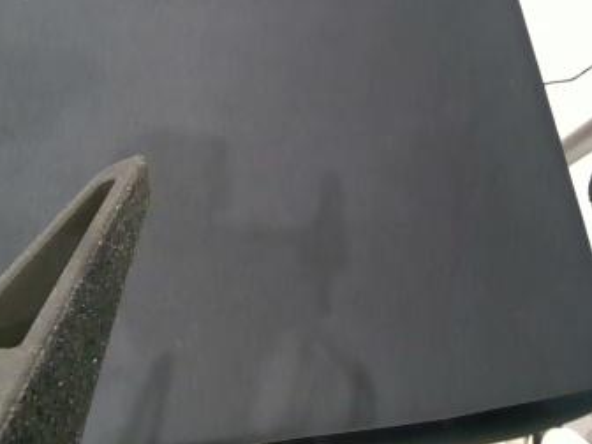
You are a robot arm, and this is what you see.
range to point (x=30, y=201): 301mm
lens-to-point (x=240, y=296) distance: 308mm
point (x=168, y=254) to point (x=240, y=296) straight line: 44mm
